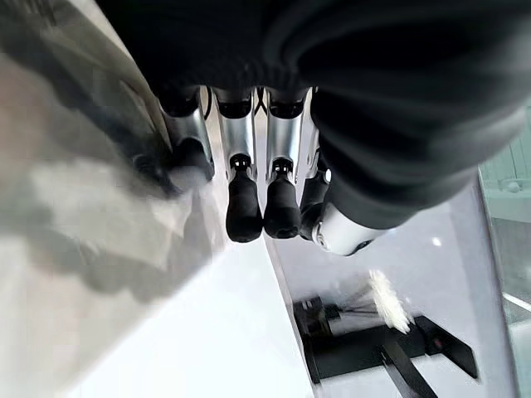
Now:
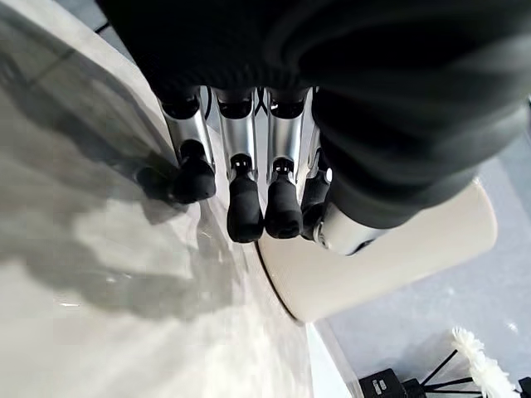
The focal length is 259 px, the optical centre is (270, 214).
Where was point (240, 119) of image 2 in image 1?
on the gripper
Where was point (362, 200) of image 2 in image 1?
on the gripper
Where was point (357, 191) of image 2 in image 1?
on the gripper
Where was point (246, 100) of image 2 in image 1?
on the gripper
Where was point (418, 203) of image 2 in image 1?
on the gripper
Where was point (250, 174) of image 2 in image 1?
on the gripper
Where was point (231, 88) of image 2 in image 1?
on the gripper
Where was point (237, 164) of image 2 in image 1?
on the gripper
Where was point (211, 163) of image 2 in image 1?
on the gripper
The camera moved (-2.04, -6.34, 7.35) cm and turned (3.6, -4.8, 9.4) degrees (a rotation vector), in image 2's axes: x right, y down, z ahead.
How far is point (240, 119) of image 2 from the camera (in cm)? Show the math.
In image 1: it moves with the camera, so can't triangulate
Depth ≈ 12.6 cm
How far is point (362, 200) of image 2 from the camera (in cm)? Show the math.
In image 1: it moves with the camera, so can't triangulate
Depth ≈ 7.7 cm
